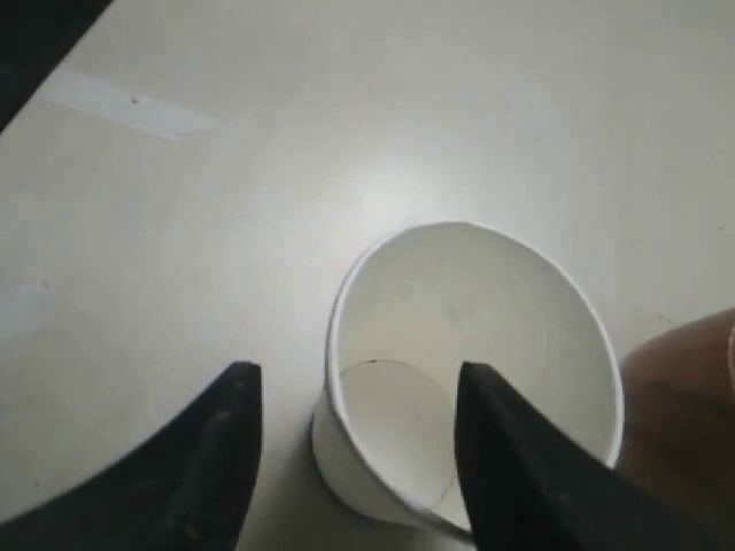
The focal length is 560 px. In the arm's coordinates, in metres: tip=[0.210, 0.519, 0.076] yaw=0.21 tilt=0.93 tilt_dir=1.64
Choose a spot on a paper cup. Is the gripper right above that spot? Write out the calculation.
Paper cup: pixel (439, 310)
Going straight down, the gripper lands at: (317, 470)
Gap right in the image ≈ 0.033 m
Gap up in the image ≈ 0.043 m
Image right, in the arm's axes = (cos(yaw), sin(yaw)) = (cos(0.21), sin(0.21)) = (0.978, 0.208)
Image up, in the arm's axes = (-sin(yaw), cos(yaw)) = (-0.208, 0.978)
Move = gap right × image right + gap up × image up = 0.033 × (0.978, 0.208) + 0.043 × (-0.208, 0.978) = (0.023, 0.049) m
New position = tip + move = (0.210, 0.519) + (0.023, 0.049) = (0.233, 0.568) m
Distance to move = √(0.023² + 0.049²) = 0.054 m
Lined up (within 0.02 m)? 0.054 ≥ 0.02, so no
